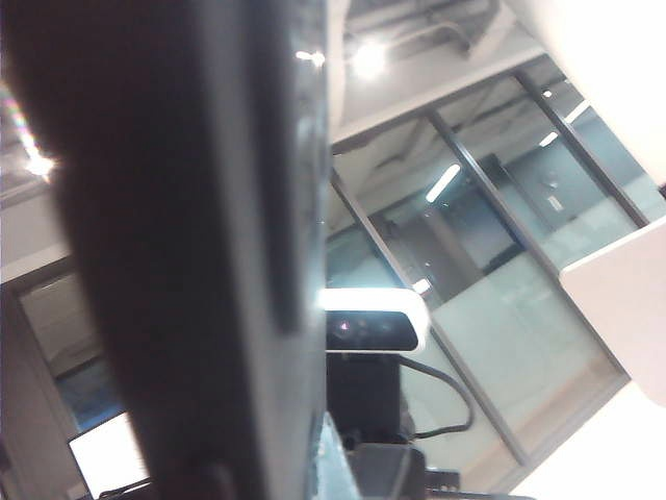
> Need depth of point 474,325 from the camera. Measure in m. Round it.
3.43 metres
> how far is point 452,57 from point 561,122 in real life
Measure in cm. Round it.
111 centimetres
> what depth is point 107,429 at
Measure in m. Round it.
1.83 metres
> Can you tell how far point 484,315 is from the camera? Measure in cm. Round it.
345 centimetres
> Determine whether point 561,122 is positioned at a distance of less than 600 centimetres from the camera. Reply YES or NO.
YES
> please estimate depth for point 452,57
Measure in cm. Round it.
362 centimetres
